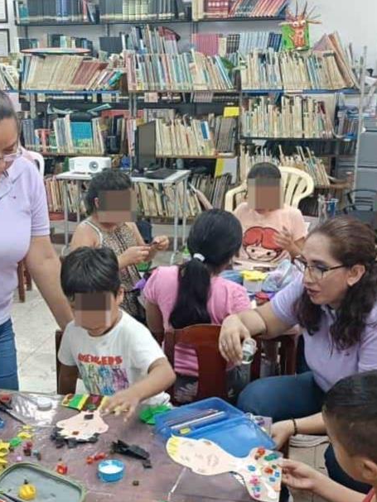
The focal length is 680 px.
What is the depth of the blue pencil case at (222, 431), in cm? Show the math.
Endpoints: (154, 417), (274, 444)
True size ≈ 30.8 cm
Apparent size = √((274 - 154)² + (444 - 417)²) = 123 px
Depth = focal length · true size / apparent size = 680 · 30.8 / 123 = 170.3 cm
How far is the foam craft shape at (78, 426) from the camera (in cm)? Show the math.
Endpoints: (59, 436), (103, 418)
True size ≈ 12.2 cm
Apparent size = √((103 - 59)² + (436 - 418)²) = 48 px
Depth = focal length · true size / apparent size = 680 · 12.2 / 48 = 172.8 cm
